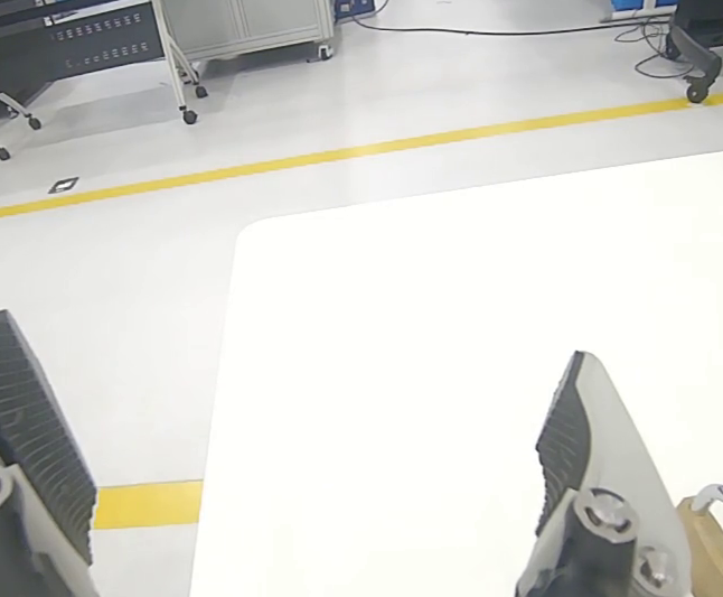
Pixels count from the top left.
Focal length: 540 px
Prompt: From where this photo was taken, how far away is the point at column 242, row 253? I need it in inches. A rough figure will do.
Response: That's 19 inches.

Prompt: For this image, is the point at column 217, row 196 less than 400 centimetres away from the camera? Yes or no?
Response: yes

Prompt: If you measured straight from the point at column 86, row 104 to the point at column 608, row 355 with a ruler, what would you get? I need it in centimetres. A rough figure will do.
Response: Roughly 349 centimetres in a straight line.

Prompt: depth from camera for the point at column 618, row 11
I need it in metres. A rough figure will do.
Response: Around 2.99 metres.

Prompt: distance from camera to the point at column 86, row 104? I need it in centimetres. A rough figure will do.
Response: That's 310 centimetres.

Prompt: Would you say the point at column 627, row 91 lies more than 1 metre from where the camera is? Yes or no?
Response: yes

